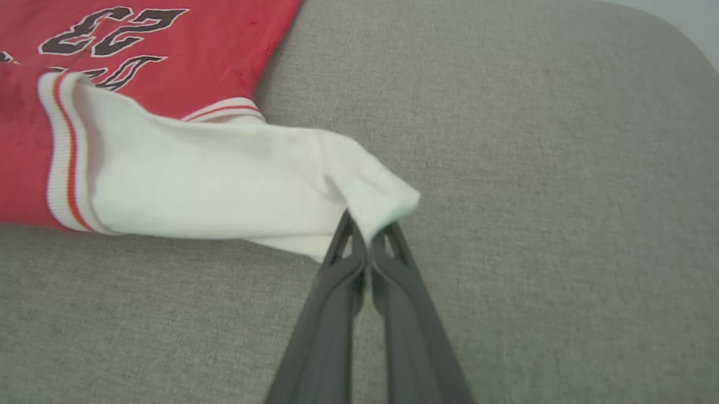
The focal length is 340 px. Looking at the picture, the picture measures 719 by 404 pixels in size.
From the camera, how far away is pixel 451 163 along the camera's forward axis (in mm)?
194

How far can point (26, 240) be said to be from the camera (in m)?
0.173

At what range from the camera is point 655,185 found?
190 mm

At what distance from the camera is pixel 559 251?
0.167m

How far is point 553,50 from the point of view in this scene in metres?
0.257

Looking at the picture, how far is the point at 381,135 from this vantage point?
204 mm

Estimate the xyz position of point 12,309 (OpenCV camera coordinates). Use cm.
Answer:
(-16.8, 5.2, 15.7)

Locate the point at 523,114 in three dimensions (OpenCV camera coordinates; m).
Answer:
(0.107, -0.057, 0.216)

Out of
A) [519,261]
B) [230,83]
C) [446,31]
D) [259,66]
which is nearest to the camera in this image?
[519,261]

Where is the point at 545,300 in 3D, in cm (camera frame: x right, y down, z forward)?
(8.7, 4.6, 15.5)

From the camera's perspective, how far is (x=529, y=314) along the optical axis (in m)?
0.152

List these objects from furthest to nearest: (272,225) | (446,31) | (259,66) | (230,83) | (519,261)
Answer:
1. (446,31)
2. (259,66)
3. (230,83)
4. (519,261)
5. (272,225)

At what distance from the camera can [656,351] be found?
145 mm

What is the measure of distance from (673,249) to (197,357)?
241 millimetres

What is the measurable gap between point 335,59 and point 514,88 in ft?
0.420

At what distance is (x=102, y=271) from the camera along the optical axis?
0.539 feet

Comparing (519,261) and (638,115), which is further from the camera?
(638,115)

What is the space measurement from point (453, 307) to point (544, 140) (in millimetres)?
122

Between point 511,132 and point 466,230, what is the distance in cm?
7.8

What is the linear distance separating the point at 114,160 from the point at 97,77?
124 mm

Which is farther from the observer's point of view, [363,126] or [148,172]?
[363,126]

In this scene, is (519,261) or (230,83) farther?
(230,83)

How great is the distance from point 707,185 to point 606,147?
0.208 feet
